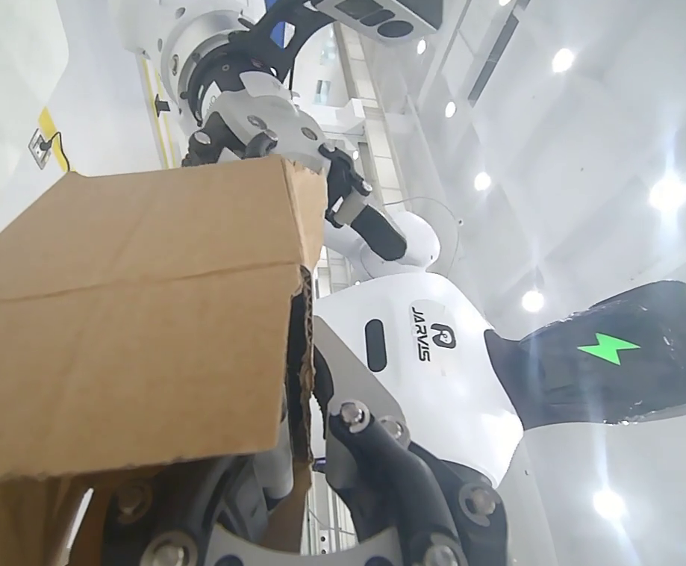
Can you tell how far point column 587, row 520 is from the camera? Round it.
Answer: approximately 3.4 meters
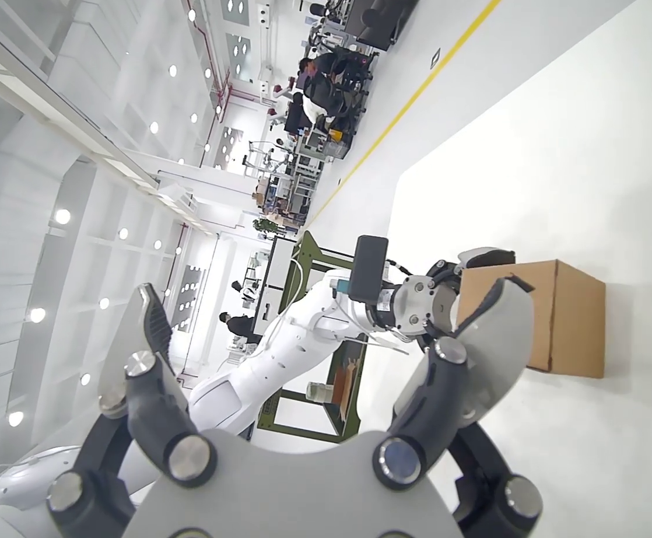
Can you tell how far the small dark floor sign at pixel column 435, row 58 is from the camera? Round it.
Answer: approximately 2.0 meters
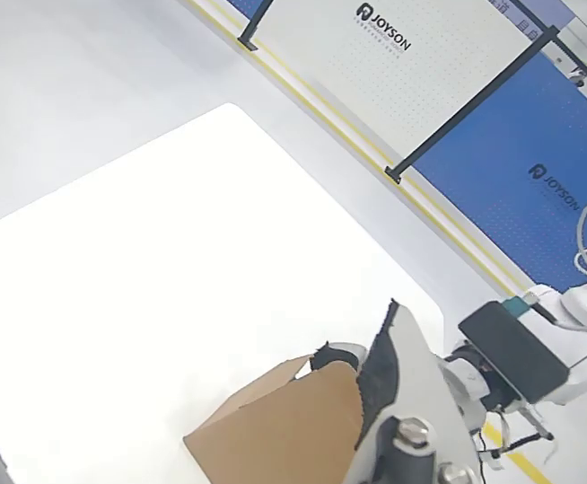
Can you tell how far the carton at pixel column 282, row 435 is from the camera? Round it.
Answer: approximately 0.3 meters
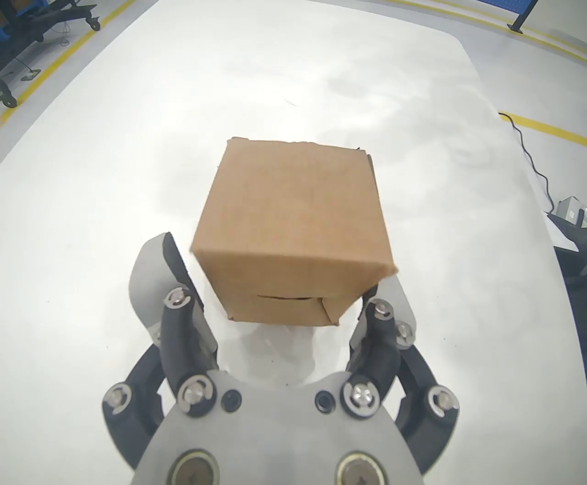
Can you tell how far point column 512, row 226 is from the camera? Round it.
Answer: approximately 0.2 meters
